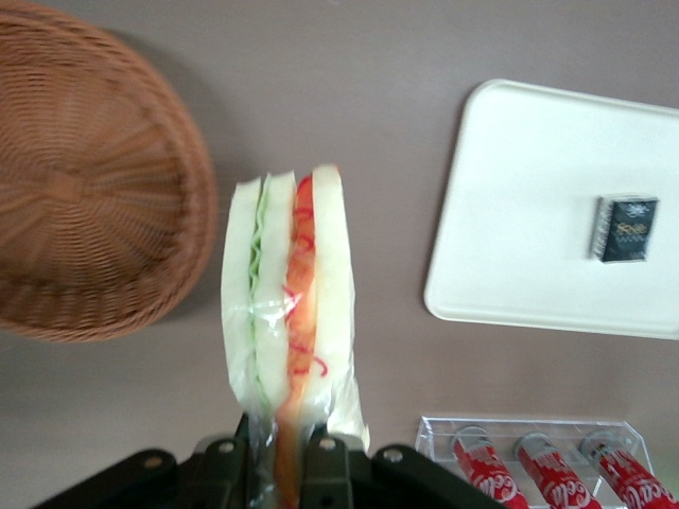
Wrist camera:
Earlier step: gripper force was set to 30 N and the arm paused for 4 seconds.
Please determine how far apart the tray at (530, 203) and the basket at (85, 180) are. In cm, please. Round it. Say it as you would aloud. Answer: forty-six centimetres
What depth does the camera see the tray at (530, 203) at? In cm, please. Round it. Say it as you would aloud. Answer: forty-six centimetres
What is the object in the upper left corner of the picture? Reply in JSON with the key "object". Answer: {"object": "wicker basket"}
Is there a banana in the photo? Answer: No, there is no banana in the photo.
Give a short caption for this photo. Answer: Robot gripper holding a wrapped sandwich
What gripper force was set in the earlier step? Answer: 30 N
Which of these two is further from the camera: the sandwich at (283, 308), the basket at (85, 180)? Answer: the basket
